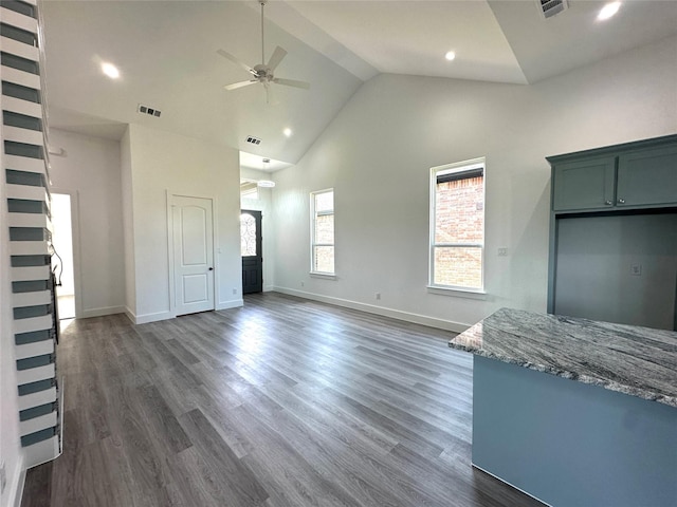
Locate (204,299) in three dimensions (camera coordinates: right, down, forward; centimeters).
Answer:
(-261, 90, 546)

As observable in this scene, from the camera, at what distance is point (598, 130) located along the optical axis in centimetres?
305

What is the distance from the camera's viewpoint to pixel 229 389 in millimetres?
2625

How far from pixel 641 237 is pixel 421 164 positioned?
2.72m

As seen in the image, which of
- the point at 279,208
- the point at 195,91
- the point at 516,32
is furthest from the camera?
the point at 279,208

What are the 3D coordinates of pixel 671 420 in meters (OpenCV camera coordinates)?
(1.33, 0.67, 1.12)

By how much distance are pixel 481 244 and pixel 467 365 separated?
1.76 meters

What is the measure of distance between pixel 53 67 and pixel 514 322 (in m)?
5.81

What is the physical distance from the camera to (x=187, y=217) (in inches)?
205

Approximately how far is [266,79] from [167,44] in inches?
63.6

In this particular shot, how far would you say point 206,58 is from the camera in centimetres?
395

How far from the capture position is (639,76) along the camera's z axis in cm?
279

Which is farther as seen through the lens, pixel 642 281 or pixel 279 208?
pixel 279 208

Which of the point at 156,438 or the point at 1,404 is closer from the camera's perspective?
the point at 1,404

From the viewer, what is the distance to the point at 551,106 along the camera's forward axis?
3330 millimetres

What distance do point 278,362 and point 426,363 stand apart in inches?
65.4

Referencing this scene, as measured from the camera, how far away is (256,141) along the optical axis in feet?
18.8

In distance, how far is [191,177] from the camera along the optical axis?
5.21 metres

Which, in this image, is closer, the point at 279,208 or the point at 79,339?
the point at 79,339

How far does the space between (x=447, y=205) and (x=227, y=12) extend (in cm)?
391

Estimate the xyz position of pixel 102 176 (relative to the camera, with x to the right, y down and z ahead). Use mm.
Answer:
(-4464, -1448, 5289)

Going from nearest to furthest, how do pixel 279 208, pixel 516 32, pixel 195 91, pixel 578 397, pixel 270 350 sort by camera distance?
1. pixel 578 397
2. pixel 516 32
3. pixel 270 350
4. pixel 195 91
5. pixel 279 208

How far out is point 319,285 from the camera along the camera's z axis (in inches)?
253
